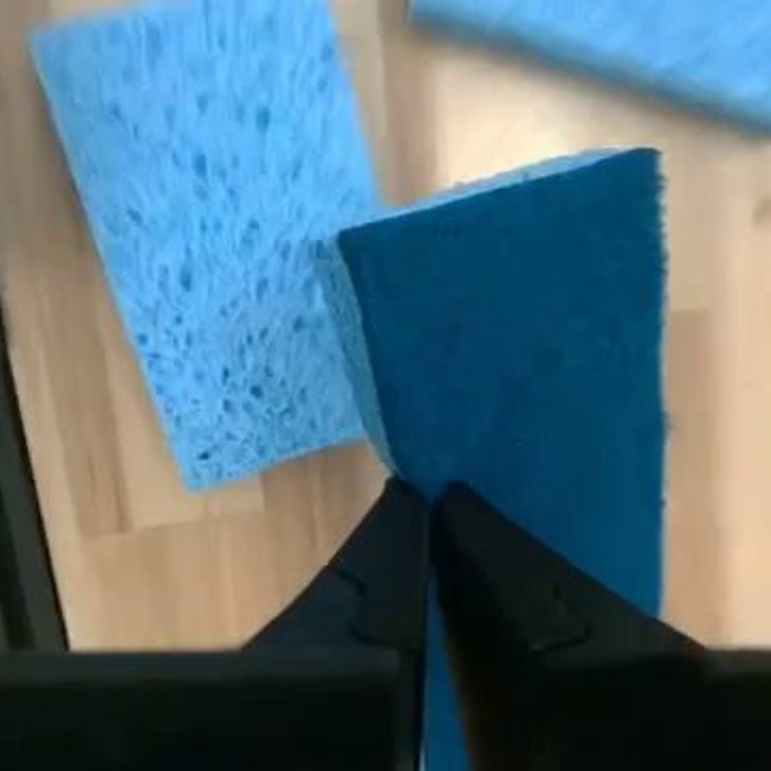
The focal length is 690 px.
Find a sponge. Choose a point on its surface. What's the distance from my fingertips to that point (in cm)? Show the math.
Where the fingertips would meet: at (428, 510), depth ≈ 10.9 cm
Sponge: at (198, 88), depth ≈ 20.6 cm
Forward = object depth - fingertip depth = 20.6 - 10.9 = 9.7 cm
Right of the fingertips ≈ -5.9 cm
Down from the fingertips ≈ -11.0 cm
Straight-line distance = √(forward² + right² + down²) = √(9.7² + (-5.9)² + (-11.0)²) = 15.8 cm
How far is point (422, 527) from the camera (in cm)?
8.5
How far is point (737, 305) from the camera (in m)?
0.227
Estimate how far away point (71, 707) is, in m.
0.035
